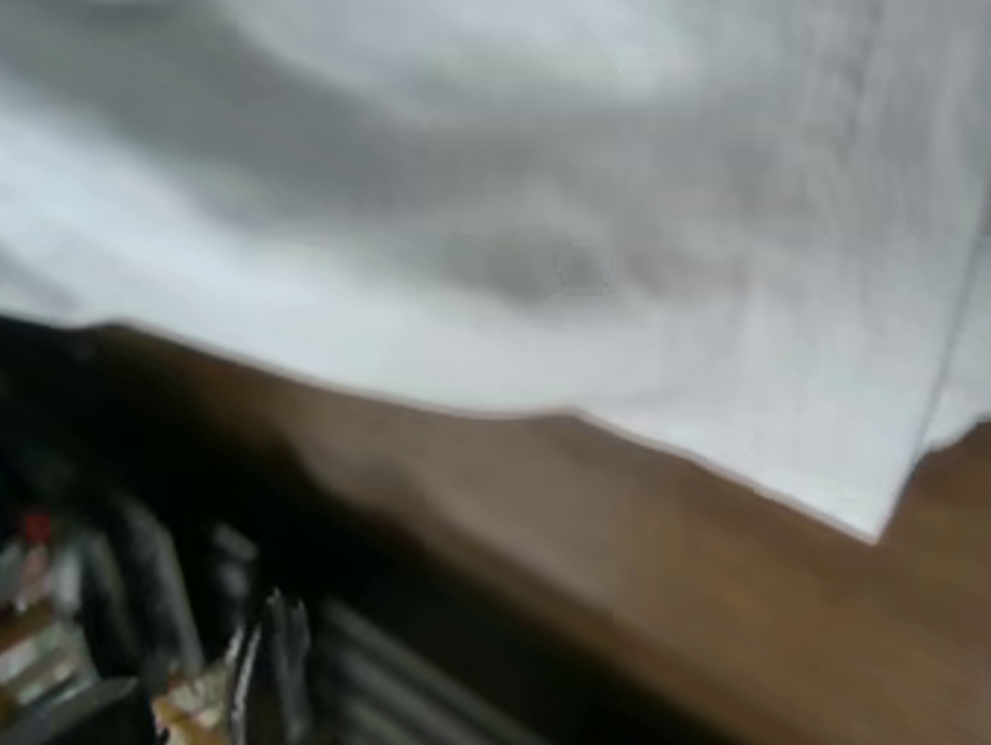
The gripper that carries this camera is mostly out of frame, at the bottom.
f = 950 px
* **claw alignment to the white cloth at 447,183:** Left by 0.8 inches; up by 1.7 inches.
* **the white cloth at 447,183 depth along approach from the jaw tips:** 1.9 inches.
